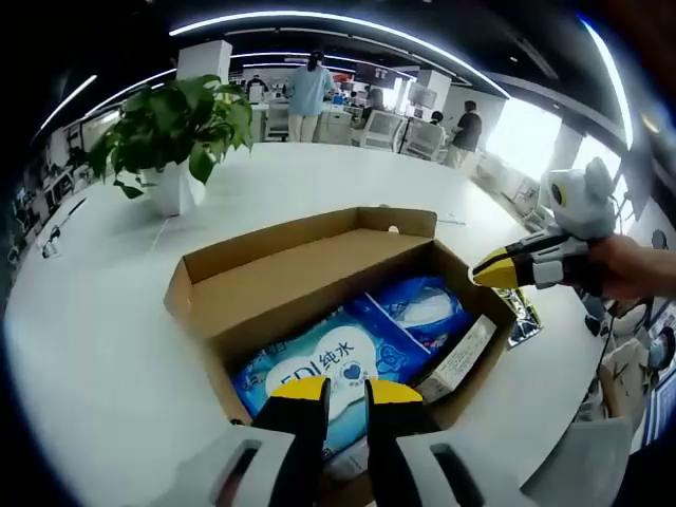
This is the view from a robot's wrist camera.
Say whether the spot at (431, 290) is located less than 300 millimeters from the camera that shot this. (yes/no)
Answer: Yes.
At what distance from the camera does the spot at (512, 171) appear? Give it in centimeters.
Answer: ~311.0 centimeters.
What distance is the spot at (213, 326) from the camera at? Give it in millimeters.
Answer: ~147 millimeters.
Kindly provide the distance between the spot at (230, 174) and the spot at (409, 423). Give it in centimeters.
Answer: ~65.9 centimeters.
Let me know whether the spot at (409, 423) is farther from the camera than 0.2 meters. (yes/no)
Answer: No.
